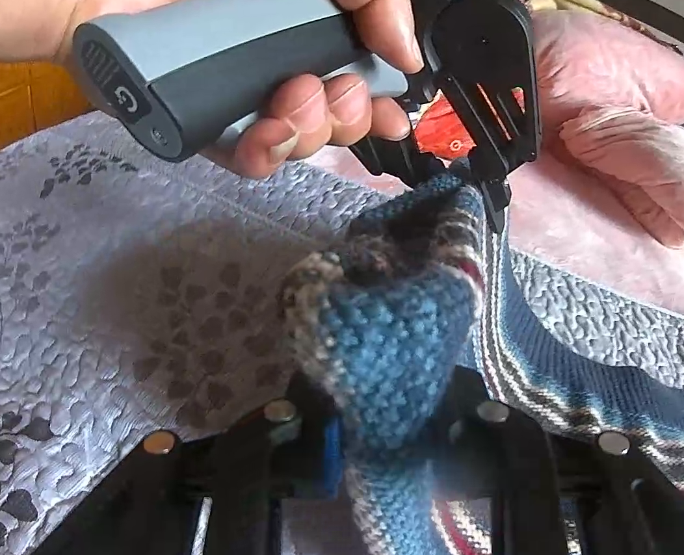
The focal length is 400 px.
The depth at the spot at x=587, y=260 is 0.450 meters.
In this image, the depth of the spot at x=163, y=29 is roughly 0.061 meters.
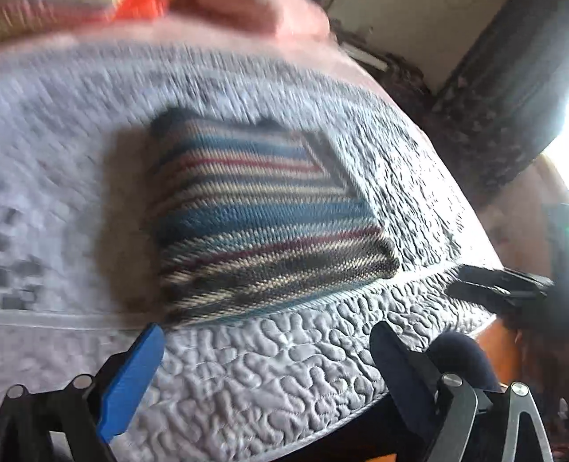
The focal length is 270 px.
The depth at the spot at x=125, y=149 is 0.297 meters.
In this image, the depth of the spot at x=435, y=261 is roughly 0.455 meters.
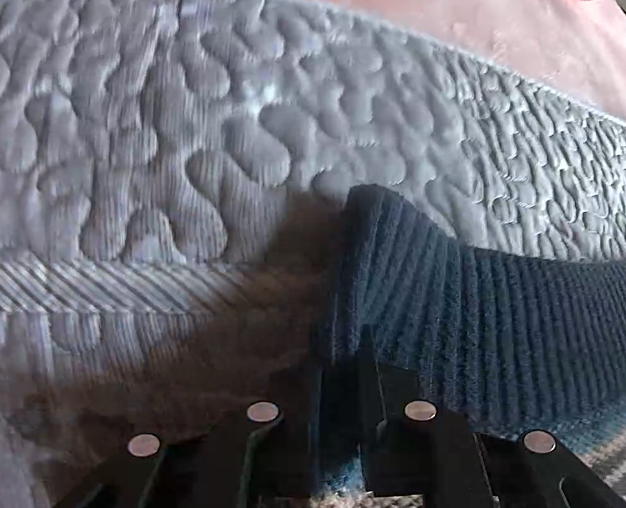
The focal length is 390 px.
The depth at the spot at x=188, y=359 is 0.115 meters.
In this image, the depth of the spot at x=611, y=102 is roughly 0.299 meters.
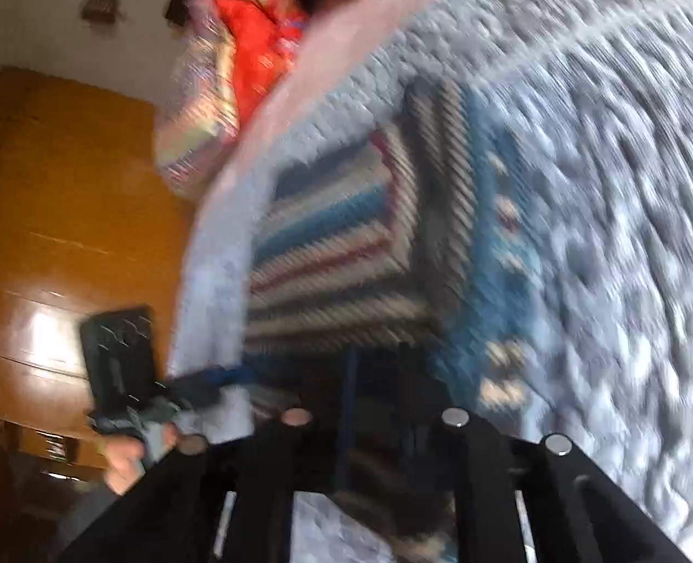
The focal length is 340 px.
The depth at the spot at x=237, y=422 is 0.409 meters.
In this image, the depth of the spot at x=530, y=216 is roughly 0.158 meters.
